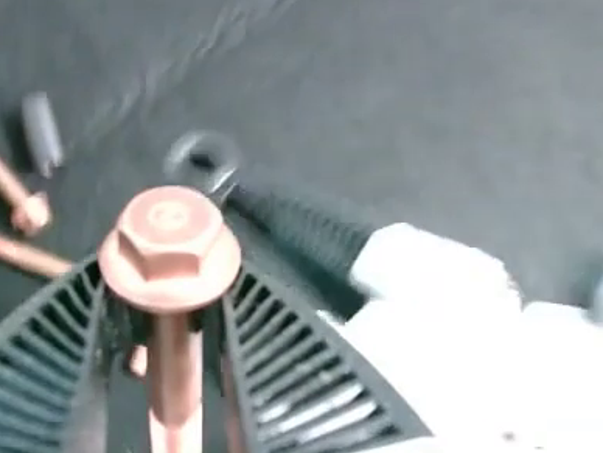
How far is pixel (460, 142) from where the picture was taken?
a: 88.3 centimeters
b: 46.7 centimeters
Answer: b
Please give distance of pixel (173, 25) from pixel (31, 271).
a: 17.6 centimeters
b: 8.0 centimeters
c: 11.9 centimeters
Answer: a
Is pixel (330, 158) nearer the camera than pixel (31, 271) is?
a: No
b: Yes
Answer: a
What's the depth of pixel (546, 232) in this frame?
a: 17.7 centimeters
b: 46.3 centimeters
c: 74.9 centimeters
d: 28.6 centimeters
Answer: b
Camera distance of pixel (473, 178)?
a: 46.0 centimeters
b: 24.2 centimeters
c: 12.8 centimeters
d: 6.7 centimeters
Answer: a
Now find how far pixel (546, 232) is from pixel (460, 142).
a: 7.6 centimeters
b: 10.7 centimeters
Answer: a
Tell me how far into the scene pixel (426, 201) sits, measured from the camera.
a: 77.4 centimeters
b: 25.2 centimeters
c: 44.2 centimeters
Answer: c
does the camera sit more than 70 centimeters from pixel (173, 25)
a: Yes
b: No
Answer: b
